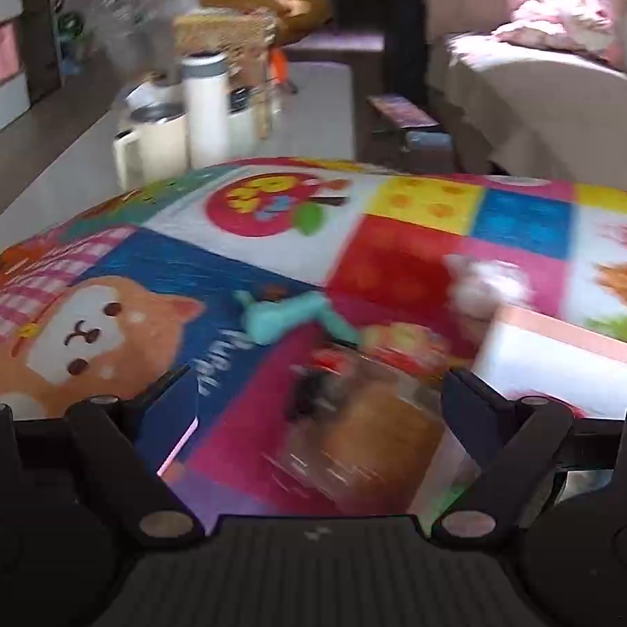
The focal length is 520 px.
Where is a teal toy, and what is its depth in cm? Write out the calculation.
Pixel: (269, 320)
Edges: (243, 318), (343, 318)
Size in pixels = 343 - 243 = 100 px
True size ≈ 7.3 cm
Distance = focal length · true size / size in pixels = 520 · 7.3 / 100 = 38.0 cm
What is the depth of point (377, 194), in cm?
50.2
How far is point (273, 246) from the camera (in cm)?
46.1
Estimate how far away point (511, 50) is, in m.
1.524
